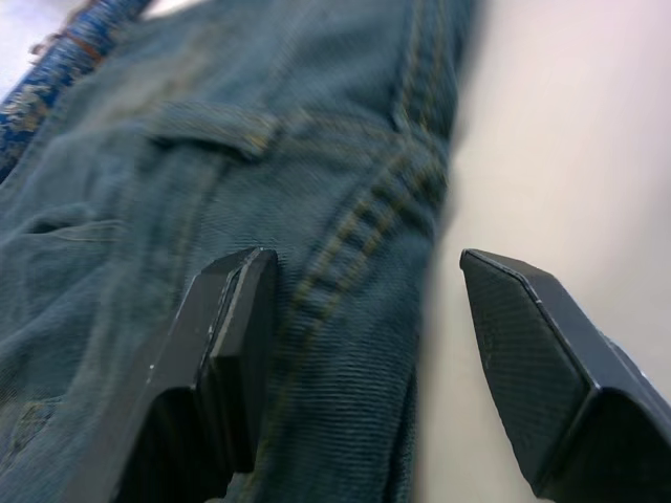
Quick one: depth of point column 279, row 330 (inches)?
3.7 inches or so.
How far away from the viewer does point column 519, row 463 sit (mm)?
I'd say 69 millimeters.
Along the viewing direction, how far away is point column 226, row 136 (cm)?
About 11.9 centimeters.
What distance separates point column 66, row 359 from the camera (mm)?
Maybe 130 millimeters.
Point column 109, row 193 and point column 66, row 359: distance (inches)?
Estimated: 2.6 inches.
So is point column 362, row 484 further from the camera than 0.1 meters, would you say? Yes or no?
no
